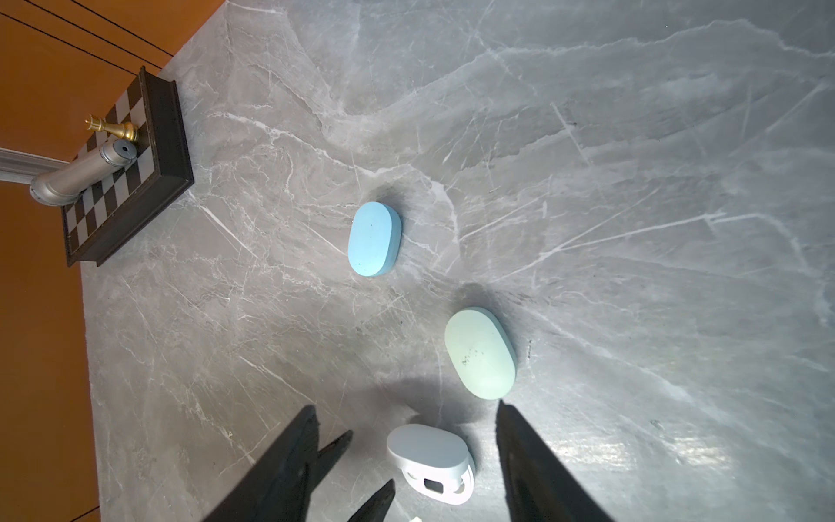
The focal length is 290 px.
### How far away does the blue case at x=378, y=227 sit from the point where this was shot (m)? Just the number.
0.24

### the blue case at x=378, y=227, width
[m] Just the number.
0.04

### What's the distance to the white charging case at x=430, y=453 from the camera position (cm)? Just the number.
20

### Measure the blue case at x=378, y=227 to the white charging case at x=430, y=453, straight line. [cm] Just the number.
16

